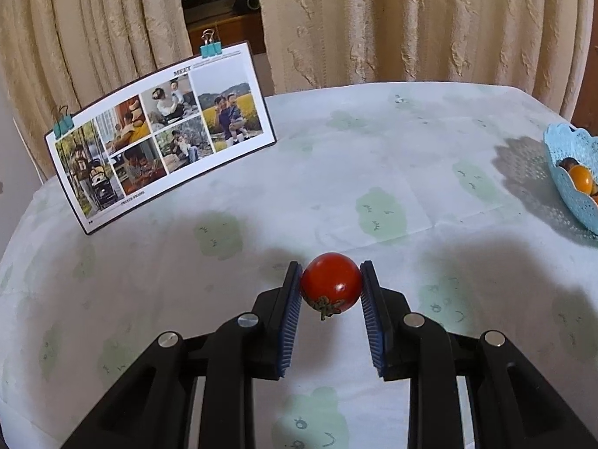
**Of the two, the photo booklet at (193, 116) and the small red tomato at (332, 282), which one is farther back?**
The photo booklet.

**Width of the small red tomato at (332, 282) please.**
0.028 meters.

